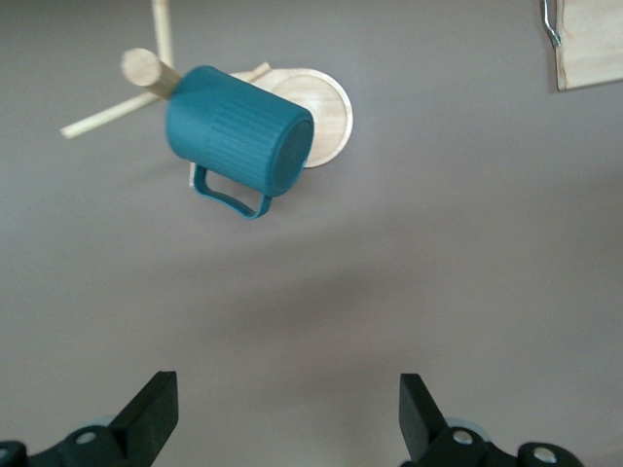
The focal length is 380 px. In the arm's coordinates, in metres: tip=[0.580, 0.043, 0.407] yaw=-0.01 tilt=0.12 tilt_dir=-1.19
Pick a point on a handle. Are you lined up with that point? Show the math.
Handle: pixel (201, 187)
Spot straight below the gripper: (294, 224)
Offset right in the picture ≈ -0.099 m
Offset up in the picture ≈ 0.067 m
Picture right, in the arm's axes = (cos(yaw), sin(yaw)) = (cos(-0.01), sin(-0.01)) = (1.000, -0.010)
Picture up, in the arm's axes = (-sin(yaw), cos(yaw)) = (0.010, 1.000)
Move = offset right × picture right + offset up × picture up = -0.099 × (1.000, -0.010) + 0.067 × (0.010, 1.000) = (-0.098, 0.068) m
Target = tip + move = (0.580, 0.043) + (-0.098, 0.068) = (0.482, 0.111) m
Distance to move = √((-0.098)² + 0.068²) = 0.119 m
Lined up (within 0.02 m)? 0.119 ≥ 0.02, so no
